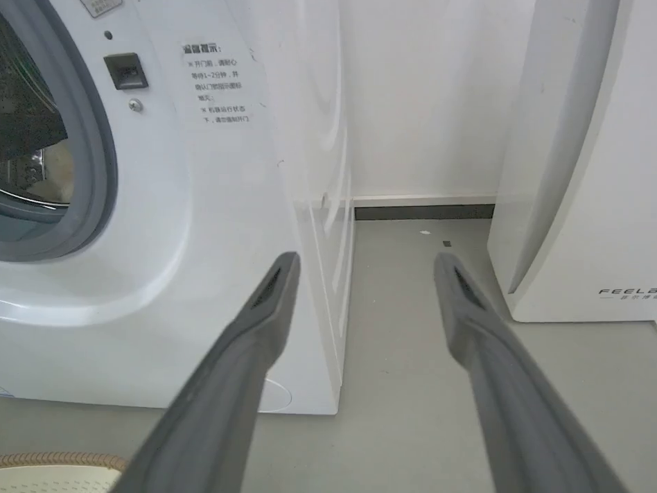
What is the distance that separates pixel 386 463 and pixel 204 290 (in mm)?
346

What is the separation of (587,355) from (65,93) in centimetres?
73.8

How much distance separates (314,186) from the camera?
0.342 meters

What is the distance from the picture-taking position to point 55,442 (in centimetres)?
54.5

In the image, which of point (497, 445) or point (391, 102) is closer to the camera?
point (497, 445)

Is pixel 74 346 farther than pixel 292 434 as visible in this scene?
No

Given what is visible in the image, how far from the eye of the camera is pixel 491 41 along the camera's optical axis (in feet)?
1.974

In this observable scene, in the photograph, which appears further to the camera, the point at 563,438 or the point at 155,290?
the point at 155,290

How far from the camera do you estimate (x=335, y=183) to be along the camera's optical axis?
0.511m

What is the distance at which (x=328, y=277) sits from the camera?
417 millimetres

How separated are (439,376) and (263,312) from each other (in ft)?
1.762

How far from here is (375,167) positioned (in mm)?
815

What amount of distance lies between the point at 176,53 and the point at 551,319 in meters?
0.651

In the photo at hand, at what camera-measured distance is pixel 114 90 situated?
244mm

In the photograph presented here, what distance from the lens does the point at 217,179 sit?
255mm

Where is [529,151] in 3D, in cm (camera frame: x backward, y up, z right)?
(-47.0, 13.9, 29.4)

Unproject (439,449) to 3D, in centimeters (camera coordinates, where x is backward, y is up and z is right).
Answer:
(-46.4, -28.5, 15.6)

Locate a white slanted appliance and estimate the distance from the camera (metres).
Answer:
(612,170), 0.362 metres
